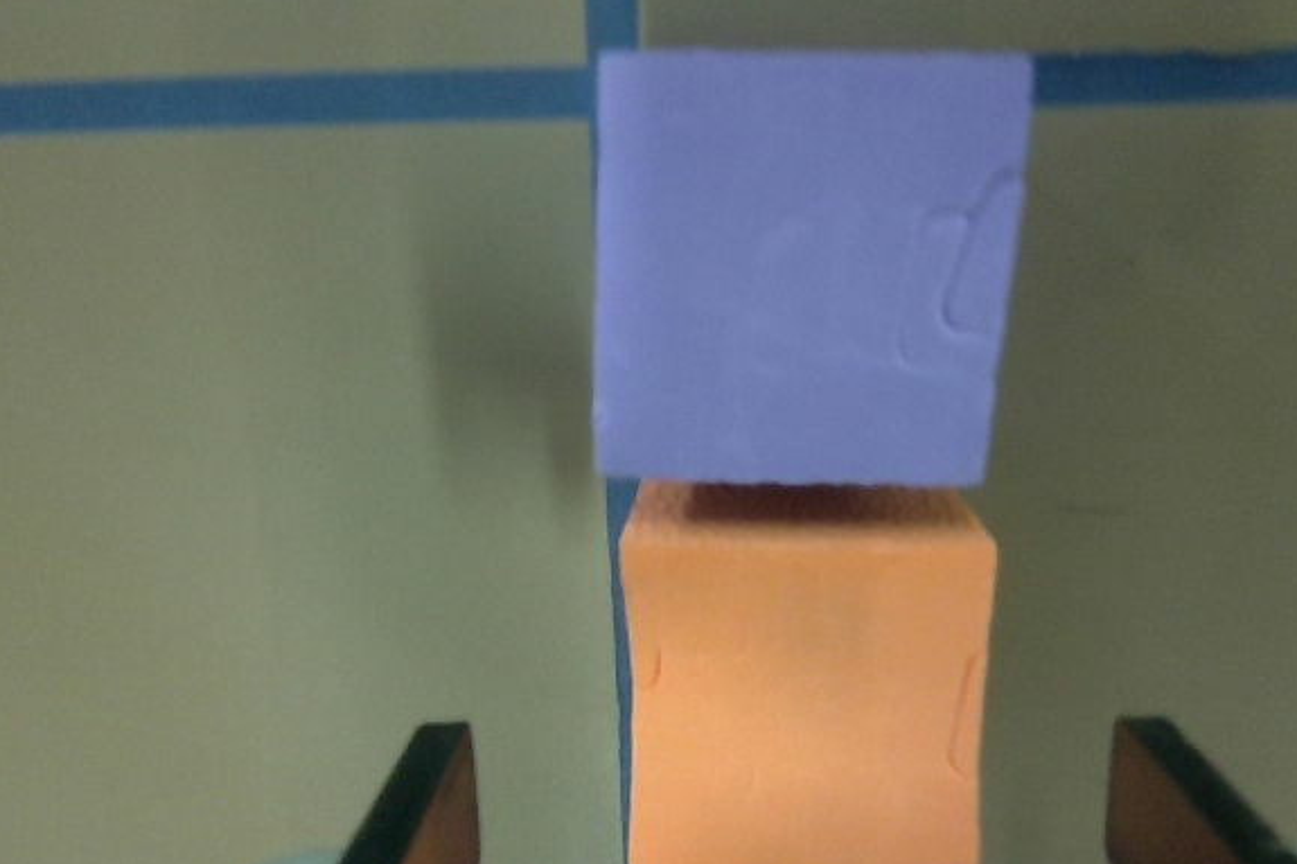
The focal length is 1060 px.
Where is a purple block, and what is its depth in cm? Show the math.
Position in the image: (810, 213)
Edge pixels: (808, 482), (814, 55)
Span in pixels = √((814 − 808)² + (482 − 55)²) = 427 px
Actual span ≈ 5.8 cm
Distance from the camera = focal length × actual span ÷ span in pixels = 1060 × 5.8 ÷ 427 = 14.4 cm
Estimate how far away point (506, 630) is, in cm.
22.8
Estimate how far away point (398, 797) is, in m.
0.12
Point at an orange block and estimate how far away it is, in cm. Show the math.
Position in the image: (810, 621)
Edge pixels: (634, 685), (981, 692)
Span in pixels = √((981 − 634)² + (692 − 685)²) = 347 px
Actual span ≈ 5.4 cm
Distance from the camera = focal length × actual span ÷ span in pixels = 1060 × 5.4 ÷ 347 = 16.5 cm
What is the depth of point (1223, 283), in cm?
20.4
